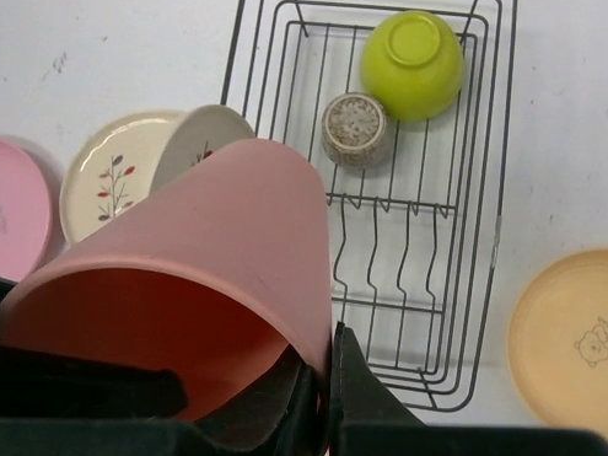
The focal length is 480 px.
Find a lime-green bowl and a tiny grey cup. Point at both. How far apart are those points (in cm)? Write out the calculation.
Lime-green bowl: pixel (414, 63), depth ≈ 45.9 cm
Tiny grey cup: pixel (353, 127), depth ≈ 48.0 cm
Gap in the image plane ≈ 8.0 cm
Depth gap = 48.0 − 45.9 = 2.1 cm
Straight-line distance = √(gap in the image plane² + depth gap²) = √(8.0² + 2.1²) = 8.3 cm
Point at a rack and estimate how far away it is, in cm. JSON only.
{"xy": [482, 208], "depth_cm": 51.7}
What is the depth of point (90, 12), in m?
0.589
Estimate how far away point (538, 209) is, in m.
0.514
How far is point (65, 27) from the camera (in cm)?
59.0
